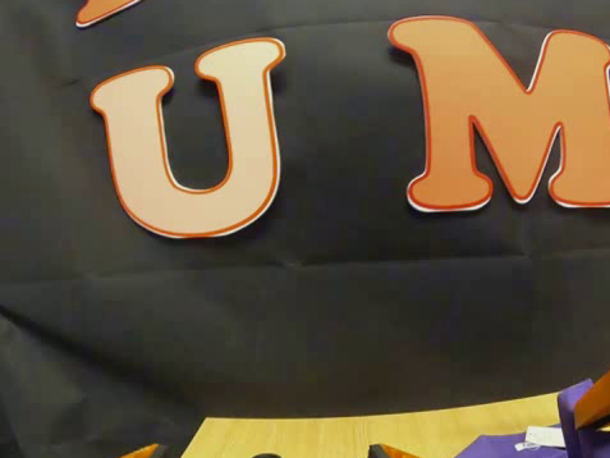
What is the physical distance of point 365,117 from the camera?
0.606m

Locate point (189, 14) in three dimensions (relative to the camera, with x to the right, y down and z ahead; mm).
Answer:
(-186, -435, 609)

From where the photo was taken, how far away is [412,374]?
0.704 m

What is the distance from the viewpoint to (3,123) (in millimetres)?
679

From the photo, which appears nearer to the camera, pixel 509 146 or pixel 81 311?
pixel 509 146

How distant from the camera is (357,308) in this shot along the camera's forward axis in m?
0.682

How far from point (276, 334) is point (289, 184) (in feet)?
0.993

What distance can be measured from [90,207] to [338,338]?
21.16 inches

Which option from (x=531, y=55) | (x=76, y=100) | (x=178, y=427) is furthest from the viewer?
(x=178, y=427)

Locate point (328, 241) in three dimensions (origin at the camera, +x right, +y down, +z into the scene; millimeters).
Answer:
(37, 22, 658)

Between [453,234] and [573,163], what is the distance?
0.254 metres

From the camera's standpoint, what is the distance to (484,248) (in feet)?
2.061

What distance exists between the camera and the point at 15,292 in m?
0.756

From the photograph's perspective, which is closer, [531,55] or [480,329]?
[531,55]

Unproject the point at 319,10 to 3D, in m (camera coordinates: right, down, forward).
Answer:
(0.032, -0.405, 0.580)

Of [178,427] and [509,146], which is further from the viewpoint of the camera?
[178,427]

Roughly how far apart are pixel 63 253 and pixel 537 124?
90.2 cm

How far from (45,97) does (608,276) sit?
3.780 ft

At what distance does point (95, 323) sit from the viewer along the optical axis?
0.750 m

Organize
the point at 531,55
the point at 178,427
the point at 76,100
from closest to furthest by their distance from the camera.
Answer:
the point at 531,55
the point at 76,100
the point at 178,427

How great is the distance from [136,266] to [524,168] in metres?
0.699

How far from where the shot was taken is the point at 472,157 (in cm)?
58.6

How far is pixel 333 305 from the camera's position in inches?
26.96
